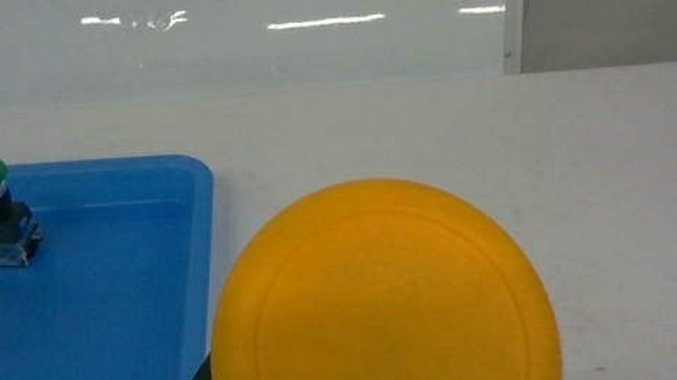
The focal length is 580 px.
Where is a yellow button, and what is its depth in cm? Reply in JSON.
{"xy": [389, 334], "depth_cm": 6.5}
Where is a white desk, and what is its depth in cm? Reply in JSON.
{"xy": [636, 188], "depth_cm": 47.2}
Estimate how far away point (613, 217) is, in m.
0.45
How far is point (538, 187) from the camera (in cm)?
47.6
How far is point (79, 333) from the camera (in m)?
0.37
